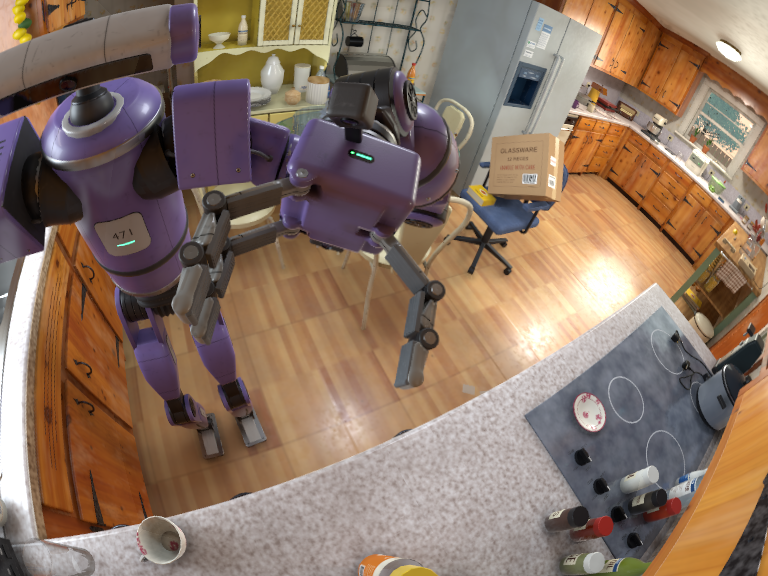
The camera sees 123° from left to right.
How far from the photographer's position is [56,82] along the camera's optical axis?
0.233 m

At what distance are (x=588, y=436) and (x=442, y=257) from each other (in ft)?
5.893

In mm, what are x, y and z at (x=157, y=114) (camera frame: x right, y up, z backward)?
(-333, 255, -408)

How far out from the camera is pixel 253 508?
521mm

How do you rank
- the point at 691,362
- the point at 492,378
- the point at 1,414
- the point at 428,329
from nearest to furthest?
the point at 428,329 < the point at 1,414 < the point at 691,362 < the point at 492,378

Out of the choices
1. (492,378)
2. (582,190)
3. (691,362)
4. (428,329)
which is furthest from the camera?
(582,190)

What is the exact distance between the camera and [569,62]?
2.137 meters

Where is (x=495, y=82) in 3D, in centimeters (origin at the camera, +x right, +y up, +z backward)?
(81.0, 149.3, -221.4)

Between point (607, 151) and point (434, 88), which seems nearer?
point (434, 88)

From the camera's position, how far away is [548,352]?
2.053 metres

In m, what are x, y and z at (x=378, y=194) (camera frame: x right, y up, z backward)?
(-0.004, 0.061, -0.226)

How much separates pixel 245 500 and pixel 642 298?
1433 millimetres

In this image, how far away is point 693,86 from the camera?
285.2cm

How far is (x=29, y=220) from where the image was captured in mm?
341

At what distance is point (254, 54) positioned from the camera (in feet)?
6.396

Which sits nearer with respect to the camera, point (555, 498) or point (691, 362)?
point (555, 498)

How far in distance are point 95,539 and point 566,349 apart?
1196 millimetres

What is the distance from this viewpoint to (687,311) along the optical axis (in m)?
2.480

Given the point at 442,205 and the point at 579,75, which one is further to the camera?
the point at 579,75

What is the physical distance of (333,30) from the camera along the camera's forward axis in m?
2.028

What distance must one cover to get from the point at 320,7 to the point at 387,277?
1.775m

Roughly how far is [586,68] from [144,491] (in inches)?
154.24

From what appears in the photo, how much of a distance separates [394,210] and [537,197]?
1.959 meters
